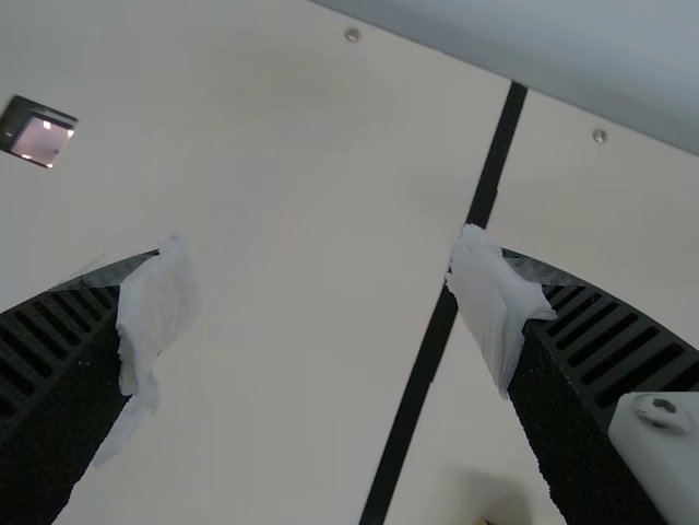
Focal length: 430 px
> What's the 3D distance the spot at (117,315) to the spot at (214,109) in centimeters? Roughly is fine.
34 cm
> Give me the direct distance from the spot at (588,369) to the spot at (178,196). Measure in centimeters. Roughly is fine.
36 cm
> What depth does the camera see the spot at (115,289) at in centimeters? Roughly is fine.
9 cm
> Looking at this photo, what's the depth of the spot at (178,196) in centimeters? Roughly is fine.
37 cm
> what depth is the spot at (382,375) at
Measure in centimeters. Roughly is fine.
35 cm
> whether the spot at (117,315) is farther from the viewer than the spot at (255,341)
no
